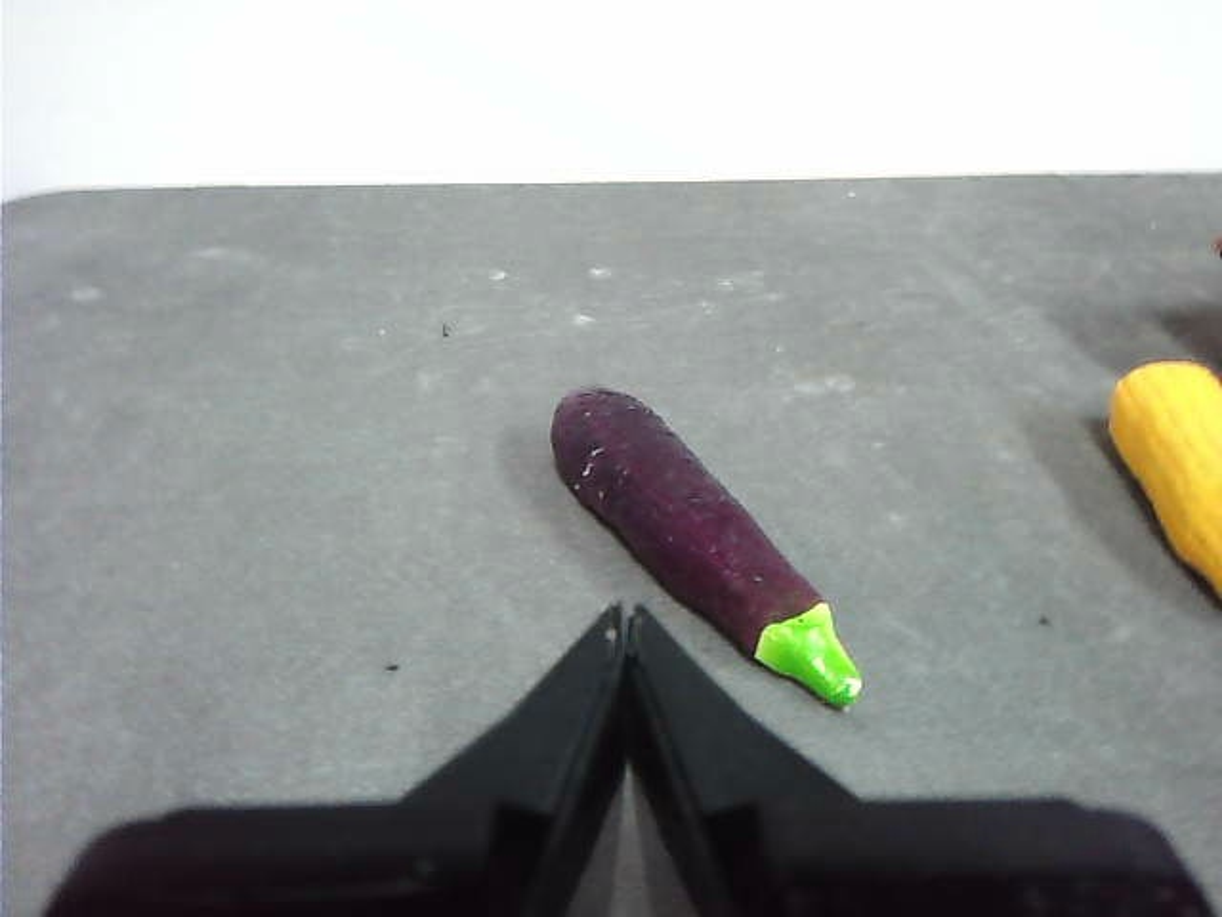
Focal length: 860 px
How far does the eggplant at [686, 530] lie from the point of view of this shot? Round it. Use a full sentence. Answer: Relative to the camera, the eggplant at [686, 530] sits at a depth of 0.29 m.
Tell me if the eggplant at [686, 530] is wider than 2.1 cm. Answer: yes
